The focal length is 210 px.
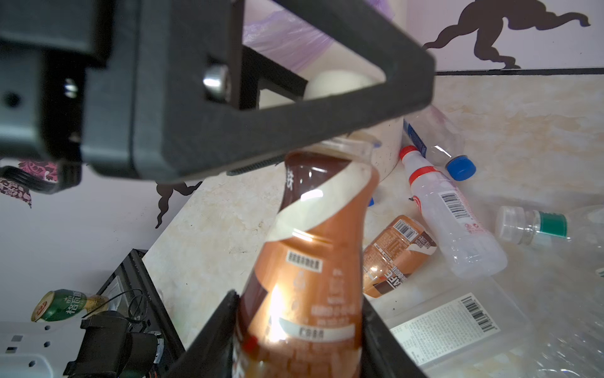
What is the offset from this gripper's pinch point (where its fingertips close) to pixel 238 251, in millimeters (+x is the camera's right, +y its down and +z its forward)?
(-115, 92, 352)

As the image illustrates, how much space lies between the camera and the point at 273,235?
0.074m

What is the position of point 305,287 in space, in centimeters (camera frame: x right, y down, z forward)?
(0.4, 3.1, 6.4)

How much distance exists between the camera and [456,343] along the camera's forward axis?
201 millimetres

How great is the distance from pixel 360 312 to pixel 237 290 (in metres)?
0.382

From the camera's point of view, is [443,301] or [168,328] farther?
[168,328]

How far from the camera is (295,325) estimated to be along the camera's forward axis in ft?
0.205

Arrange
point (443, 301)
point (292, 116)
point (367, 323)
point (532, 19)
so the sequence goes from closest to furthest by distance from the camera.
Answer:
point (292, 116), point (367, 323), point (443, 301), point (532, 19)

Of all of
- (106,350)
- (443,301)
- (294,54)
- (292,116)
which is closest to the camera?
(292,116)

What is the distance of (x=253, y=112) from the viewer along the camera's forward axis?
48 millimetres

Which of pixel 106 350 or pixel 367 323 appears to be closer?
pixel 367 323

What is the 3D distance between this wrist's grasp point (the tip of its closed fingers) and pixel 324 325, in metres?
0.034

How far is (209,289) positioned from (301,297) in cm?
43.7

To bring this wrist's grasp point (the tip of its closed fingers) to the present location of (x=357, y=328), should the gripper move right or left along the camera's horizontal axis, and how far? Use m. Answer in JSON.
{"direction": "right", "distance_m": 0.022}

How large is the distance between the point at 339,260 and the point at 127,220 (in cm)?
71.0

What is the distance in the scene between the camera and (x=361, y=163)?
73 millimetres

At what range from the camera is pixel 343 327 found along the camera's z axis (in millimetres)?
65

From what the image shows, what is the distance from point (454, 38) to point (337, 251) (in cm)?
57.2

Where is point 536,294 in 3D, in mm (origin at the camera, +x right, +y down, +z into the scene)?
(270, 120, 234)

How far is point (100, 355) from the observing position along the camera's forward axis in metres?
0.287

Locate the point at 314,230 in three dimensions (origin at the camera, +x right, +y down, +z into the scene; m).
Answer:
(0.007, 0.015, 0.069)

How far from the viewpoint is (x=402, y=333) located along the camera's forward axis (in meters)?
0.221

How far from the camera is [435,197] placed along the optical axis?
11.10 inches

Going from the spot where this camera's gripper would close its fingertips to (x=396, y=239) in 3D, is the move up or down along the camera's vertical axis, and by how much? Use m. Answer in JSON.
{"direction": "down", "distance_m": 0.021}

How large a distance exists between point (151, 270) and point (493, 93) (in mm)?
821

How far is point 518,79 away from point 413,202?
290mm
